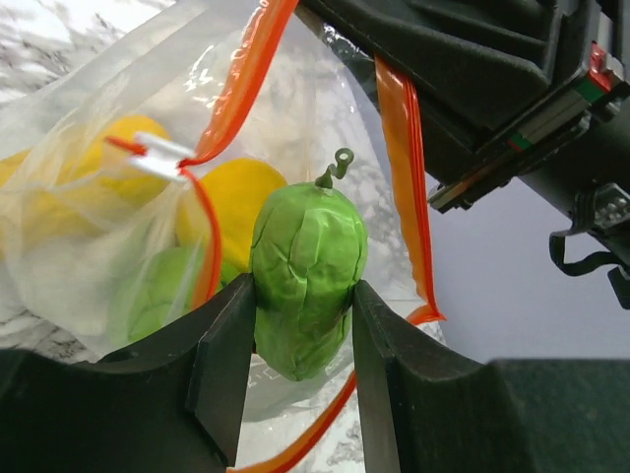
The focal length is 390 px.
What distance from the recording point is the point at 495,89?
115mm

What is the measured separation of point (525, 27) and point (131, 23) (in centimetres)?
43.7

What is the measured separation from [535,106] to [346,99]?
0.649 m

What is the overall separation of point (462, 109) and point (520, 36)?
0.029 metres

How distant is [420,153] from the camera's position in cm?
13.3

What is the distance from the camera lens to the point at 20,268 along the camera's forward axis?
255 millimetres

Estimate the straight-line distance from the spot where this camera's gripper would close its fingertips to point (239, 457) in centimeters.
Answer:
26.3

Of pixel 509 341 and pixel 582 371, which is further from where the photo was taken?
pixel 509 341

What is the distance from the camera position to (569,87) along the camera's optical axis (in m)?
0.107

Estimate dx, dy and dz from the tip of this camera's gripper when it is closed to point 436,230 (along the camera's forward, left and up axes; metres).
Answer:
(0.540, -0.219, 0.039)

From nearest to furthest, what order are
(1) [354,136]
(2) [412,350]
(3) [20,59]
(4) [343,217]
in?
(2) [412,350]
(4) [343,217]
(3) [20,59]
(1) [354,136]

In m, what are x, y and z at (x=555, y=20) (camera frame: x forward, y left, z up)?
(0.131, -0.082, 0.076)

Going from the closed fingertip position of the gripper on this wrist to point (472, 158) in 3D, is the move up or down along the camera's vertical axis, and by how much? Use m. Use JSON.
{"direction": "up", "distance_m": 0.048}

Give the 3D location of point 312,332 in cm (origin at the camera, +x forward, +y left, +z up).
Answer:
(14.0, 0.2, -3.3)

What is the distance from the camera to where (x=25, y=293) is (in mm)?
259

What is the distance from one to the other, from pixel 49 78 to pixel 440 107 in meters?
0.365

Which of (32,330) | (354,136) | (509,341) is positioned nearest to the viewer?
(32,330)

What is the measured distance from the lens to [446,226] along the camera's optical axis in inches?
26.66

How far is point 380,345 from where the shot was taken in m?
0.084

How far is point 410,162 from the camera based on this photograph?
0.435 ft

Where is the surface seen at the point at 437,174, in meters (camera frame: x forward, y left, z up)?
(0.147, -0.046, 0.025)

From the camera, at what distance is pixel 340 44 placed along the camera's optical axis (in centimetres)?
12.5

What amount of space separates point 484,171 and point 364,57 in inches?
2.33

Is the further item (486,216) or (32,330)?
(486,216)

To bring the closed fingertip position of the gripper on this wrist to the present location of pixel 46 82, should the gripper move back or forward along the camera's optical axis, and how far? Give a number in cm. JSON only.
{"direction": "forward", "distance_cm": 18.7}

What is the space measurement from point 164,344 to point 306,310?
0.058 m
